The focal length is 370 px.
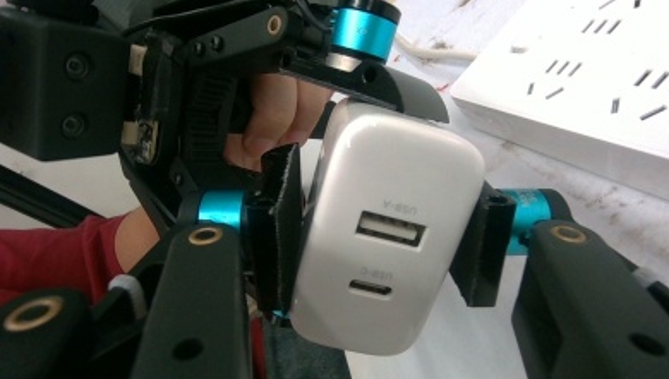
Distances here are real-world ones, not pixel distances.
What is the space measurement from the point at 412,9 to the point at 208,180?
35.3 cm

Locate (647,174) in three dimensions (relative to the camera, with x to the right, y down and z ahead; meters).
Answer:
(0.117, -0.006, 0.138)

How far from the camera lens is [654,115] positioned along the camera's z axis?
0.134 metres

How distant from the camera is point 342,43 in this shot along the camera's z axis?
10.2cm

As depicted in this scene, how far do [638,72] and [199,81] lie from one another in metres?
0.172

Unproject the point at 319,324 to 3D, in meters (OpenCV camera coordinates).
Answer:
(-0.003, 0.032, 0.089)

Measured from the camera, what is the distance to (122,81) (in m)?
0.140

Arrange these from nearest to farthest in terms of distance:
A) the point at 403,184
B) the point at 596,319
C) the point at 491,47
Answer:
the point at 596,319 → the point at 403,184 → the point at 491,47

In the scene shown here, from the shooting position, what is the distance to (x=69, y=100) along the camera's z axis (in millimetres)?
128

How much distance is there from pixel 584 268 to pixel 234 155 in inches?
5.99

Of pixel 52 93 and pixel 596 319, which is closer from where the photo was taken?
pixel 596 319

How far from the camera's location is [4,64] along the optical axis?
4.67 inches

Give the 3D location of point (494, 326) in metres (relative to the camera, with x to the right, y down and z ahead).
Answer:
(0.070, 0.060, 0.160)

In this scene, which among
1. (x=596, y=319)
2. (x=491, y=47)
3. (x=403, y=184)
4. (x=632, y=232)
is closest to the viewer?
(x=596, y=319)

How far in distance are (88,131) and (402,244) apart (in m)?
0.123

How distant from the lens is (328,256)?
8.4cm

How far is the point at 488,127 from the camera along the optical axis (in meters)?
0.217

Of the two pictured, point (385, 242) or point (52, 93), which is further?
point (52, 93)

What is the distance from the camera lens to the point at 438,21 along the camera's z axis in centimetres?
35.2

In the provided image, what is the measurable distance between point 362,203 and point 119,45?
0.115m

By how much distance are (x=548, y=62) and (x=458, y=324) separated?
0.136 meters

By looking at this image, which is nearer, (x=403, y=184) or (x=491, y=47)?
(x=403, y=184)

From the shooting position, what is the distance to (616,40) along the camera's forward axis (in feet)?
0.538
